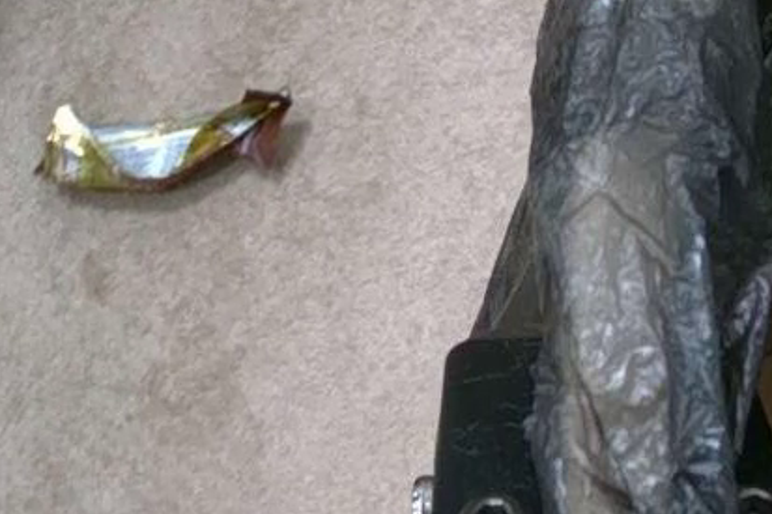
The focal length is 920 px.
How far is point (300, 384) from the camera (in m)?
0.565
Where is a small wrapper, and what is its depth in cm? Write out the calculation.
Pixel: (131, 156)
Edge pixels: (44, 153), (277, 134)
Apparent size = √((277 - 44)² + (153 - 134)²) = 234 px
Physical size ≈ 16.4 cm
Distance = focal length × physical size / apparent size = 920 × 16.4 / 234 = 64.5 cm
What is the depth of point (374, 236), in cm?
60.9
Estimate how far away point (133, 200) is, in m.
0.654
